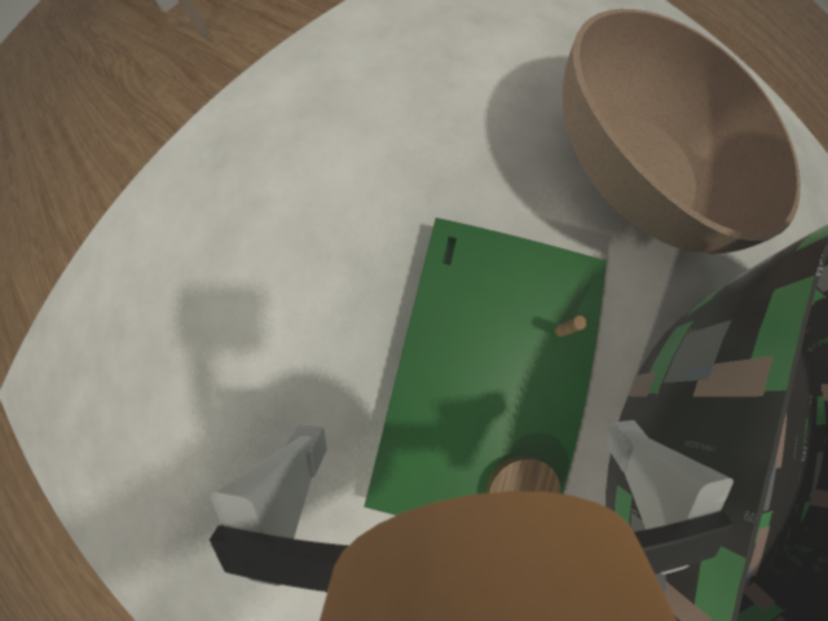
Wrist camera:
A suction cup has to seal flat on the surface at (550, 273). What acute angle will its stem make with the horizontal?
About 90 deg.
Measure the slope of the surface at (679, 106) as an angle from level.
About 48 deg.
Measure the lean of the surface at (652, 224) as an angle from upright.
About 13 deg.
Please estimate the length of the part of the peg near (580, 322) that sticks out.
About 2.6 centimetres.
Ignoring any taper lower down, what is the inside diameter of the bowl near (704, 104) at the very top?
About 14.6 centimetres.
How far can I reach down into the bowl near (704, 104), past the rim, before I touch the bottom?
About 6.8 centimetres.
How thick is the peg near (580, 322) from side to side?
About 0.6 centimetres.
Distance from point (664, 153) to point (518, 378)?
About 18.6 centimetres.
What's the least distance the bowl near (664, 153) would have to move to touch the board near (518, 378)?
About 2.4 centimetres.
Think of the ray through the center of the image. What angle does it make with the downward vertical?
About 11 deg.
